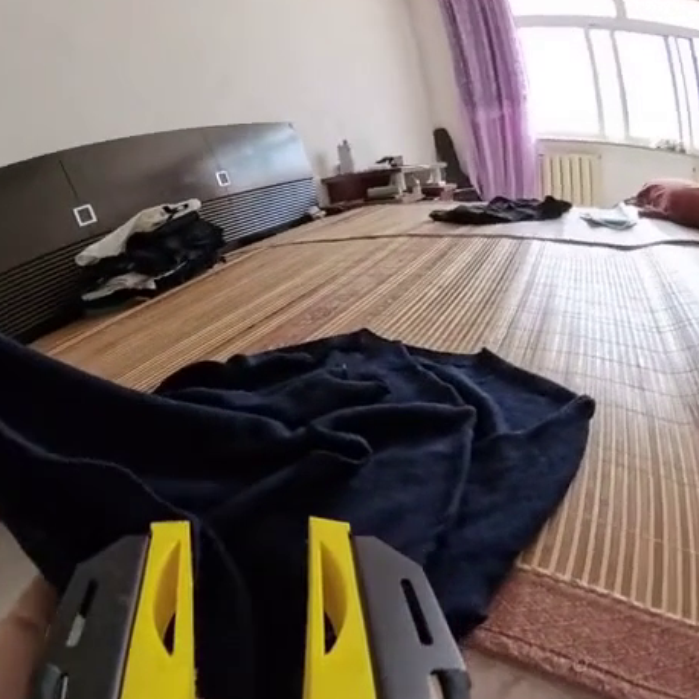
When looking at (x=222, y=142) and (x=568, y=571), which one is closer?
(x=568, y=571)

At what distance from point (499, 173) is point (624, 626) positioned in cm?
468.4

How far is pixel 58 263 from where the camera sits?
53.79 inches

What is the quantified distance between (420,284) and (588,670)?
77.2 centimetres

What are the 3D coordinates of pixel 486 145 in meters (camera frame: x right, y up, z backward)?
(1.403, 2.064, -4.155)

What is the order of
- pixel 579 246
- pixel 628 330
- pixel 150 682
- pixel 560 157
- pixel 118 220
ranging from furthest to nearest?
pixel 560 157, pixel 118 220, pixel 579 246, pixel 628 330, pixel 150 682

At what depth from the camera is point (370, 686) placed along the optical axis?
0.06 meters

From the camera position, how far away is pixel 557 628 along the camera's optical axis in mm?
216

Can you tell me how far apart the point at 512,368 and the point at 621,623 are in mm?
305

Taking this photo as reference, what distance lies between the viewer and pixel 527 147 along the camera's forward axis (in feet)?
13.20

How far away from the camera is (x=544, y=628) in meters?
0.22

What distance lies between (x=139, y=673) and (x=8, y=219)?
1721 millimetres

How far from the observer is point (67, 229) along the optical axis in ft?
4.60

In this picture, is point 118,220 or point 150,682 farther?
point 118,220

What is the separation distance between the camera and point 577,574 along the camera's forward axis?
250 millimetres

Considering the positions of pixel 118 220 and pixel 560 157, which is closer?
pixel 118 220

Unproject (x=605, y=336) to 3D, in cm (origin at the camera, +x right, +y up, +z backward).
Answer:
(37.4, 3.8, -59.3)

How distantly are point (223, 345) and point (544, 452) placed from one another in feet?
1.81

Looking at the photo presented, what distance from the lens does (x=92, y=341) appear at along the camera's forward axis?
937 millimetres

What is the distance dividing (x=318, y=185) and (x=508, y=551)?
2.90 meters

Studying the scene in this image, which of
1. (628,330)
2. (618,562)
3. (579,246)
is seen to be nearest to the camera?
(618,562)

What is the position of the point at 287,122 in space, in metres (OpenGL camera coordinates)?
(-0.318, 1.438, -2.583)

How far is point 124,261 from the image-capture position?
1223mm
